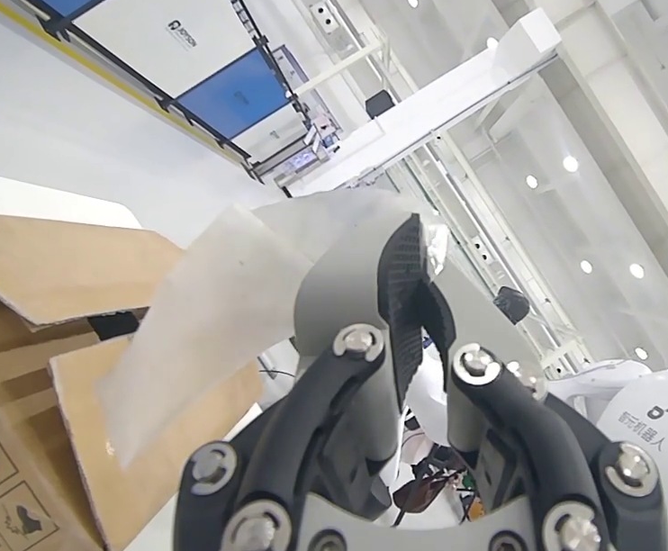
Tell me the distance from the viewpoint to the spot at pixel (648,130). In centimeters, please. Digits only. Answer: 375.7
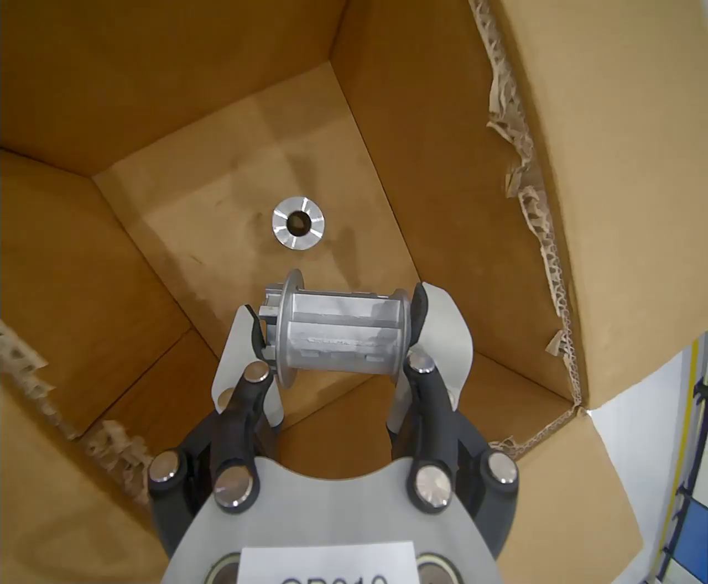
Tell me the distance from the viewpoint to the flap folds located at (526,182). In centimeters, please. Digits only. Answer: 12.5
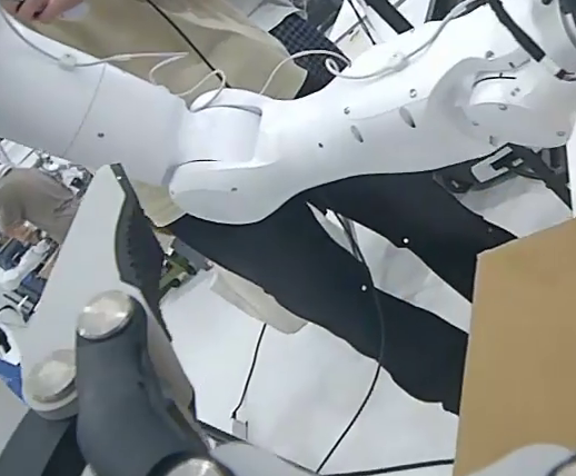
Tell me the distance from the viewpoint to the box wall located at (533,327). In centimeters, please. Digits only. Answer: 27.4
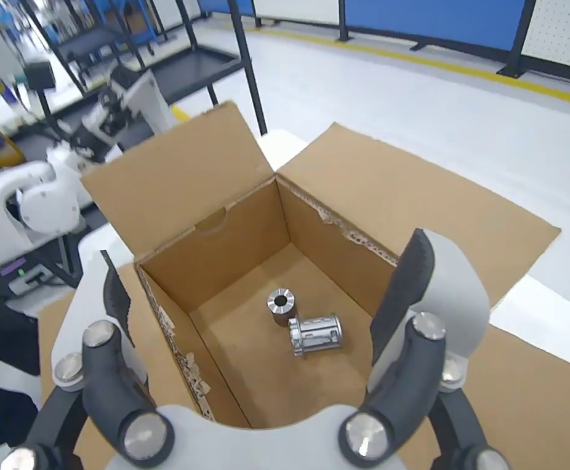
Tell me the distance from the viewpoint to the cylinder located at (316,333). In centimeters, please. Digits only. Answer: 39.5
